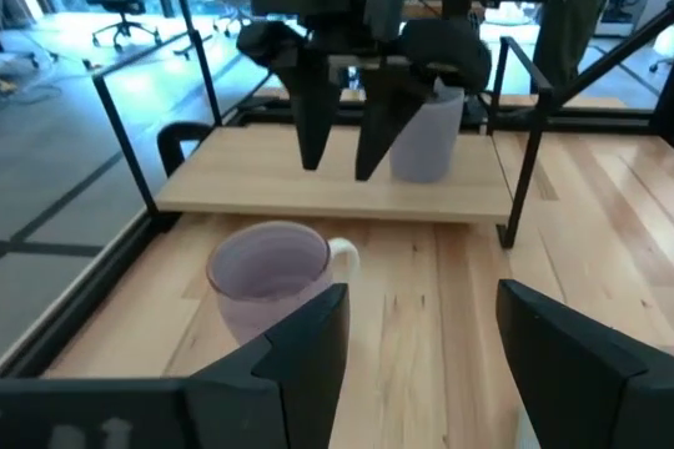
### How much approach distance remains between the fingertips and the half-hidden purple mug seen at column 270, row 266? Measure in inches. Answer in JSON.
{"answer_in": 7.7}

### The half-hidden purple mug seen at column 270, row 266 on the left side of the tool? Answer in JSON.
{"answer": true}

